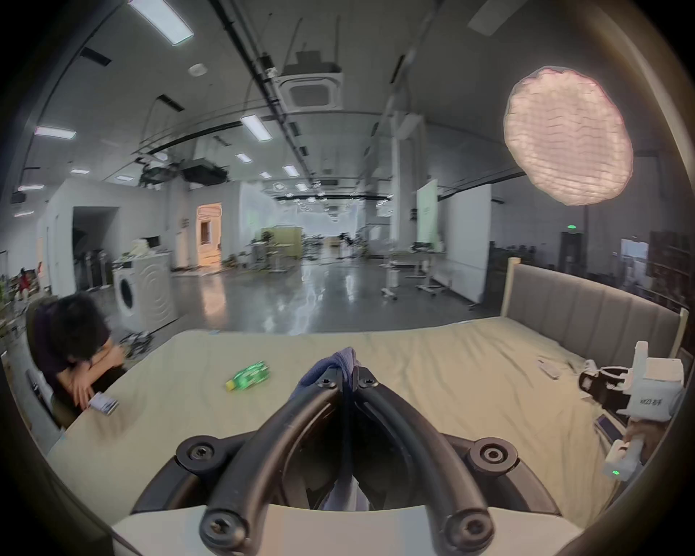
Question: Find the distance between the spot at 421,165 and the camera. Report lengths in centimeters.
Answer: Estimated at 535.1 cm.

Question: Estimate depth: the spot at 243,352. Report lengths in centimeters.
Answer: Somewhere near 79.4 cm.

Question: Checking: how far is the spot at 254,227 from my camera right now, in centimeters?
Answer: About 686.6 cm.

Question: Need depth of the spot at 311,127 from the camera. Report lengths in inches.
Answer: Depth: 216.2 in.

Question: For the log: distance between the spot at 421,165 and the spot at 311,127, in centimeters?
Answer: Best guess: 371.0 cm.

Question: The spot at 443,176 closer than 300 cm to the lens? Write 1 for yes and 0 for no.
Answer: 0

